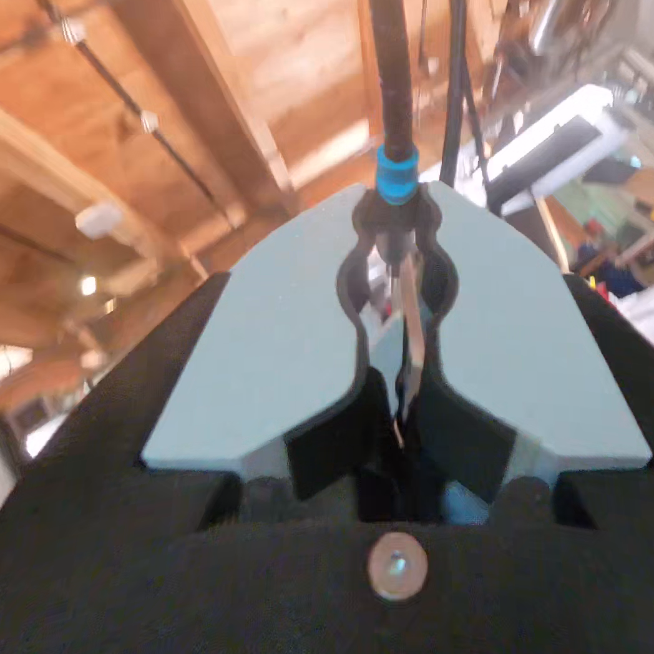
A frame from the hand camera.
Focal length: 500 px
Depth estimate for the surface at (362,76), please. Answer in m.

4.4

I want to know how far the surface at (593,252) is from the camera. Answer in m.

4.2

From the camera, how far is the surface at (111,189)? Answer in m.

4.0

Please estimate how far the surface at (362,76) lies from the surface at (211,148). Answer in m.

1.5

The surface at (455,510) — depth? Answer in m.

0.2

So is the surface at (106,423) further from the camera than 0.1 metres, would you say? Yes or no?

no

Which is the more faraway one, the surface at (211,148) or the surface at (361,402)?

surface at (211,148)

